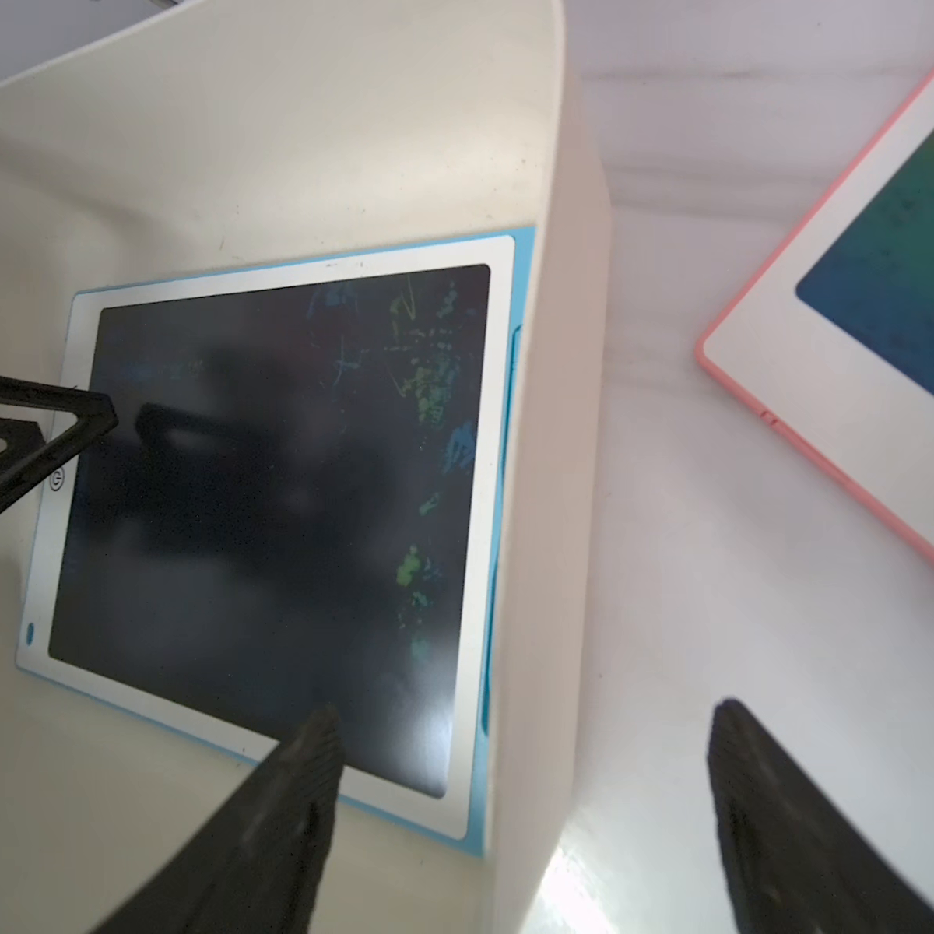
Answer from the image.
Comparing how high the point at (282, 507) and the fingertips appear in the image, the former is higher.
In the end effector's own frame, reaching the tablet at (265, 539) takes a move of 10.2 cm to the left, 3.4 cm down and 10.5 cm forward.
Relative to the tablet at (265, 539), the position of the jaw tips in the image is lower.
